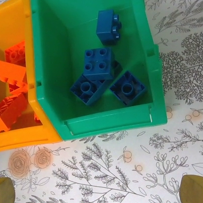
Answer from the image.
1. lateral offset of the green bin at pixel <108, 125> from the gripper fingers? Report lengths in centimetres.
1.4 cm to the right
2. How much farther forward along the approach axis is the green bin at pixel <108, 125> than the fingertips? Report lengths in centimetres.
approx. 11.4 cm
